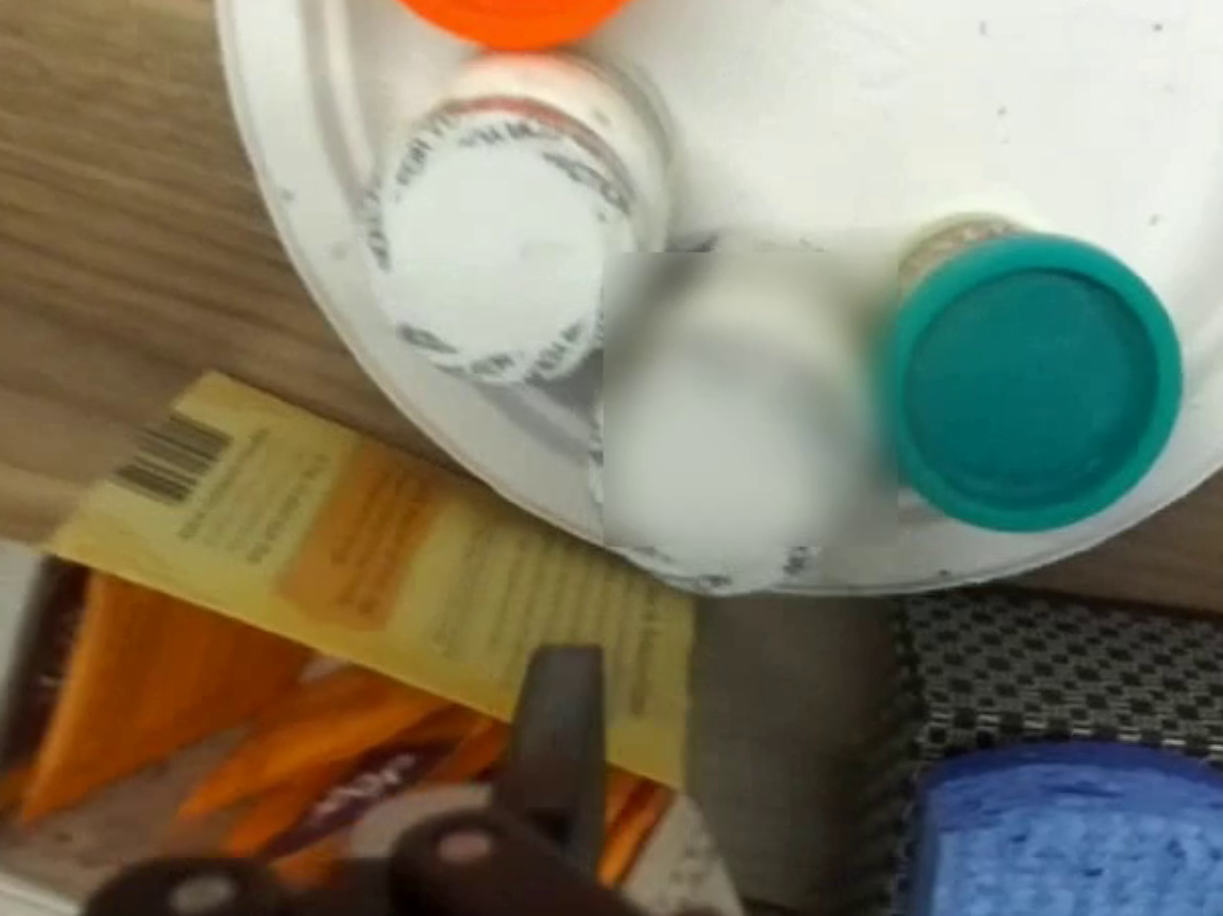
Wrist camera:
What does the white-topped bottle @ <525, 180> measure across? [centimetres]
3.5 centimetres.
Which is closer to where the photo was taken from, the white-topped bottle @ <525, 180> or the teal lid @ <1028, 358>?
The white-topped bottle.
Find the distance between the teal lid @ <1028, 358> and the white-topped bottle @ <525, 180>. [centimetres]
9.1 centimetres.
